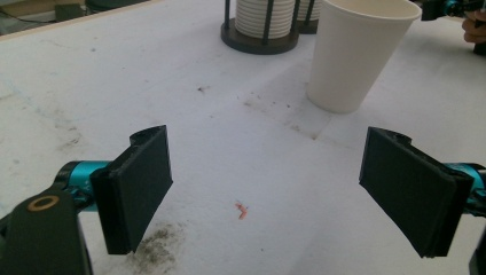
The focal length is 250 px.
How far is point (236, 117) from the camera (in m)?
0.22
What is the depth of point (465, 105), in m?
0.26
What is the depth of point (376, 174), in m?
0.09
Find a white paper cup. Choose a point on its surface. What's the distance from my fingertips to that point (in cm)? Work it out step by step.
Where the fingertips would meet: pixel (264, 154), depth ≈ 11.4 cm
White paper cup: pixel (363, 25), depth ≈ 17.6 cm
Forward = object depth - fingertip depth = 17.6 - 11.4 = 6.2 cm
Right of the fingertips ≈ 7.6 cm
Down from the fingertips ≈ -8.7 cm
Straight-line distance = sqrt(forward^2 + right^2 + down^2) = sqrt(6.2^2 + 7.6^2 + (-8.7)^2) = 13.1 cm
